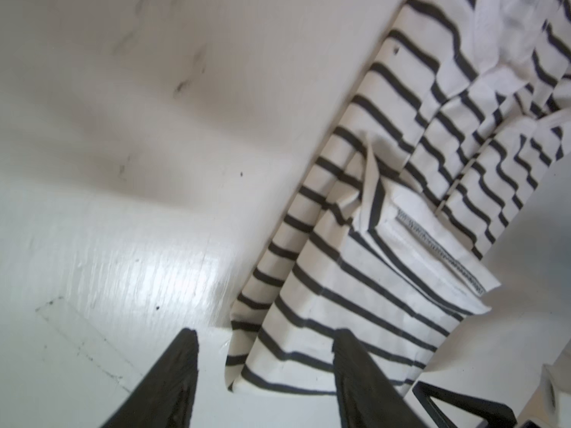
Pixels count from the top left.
The striped cloth near (x=498, y=78) lies roughly 22.0 centimetres from the fingertips.
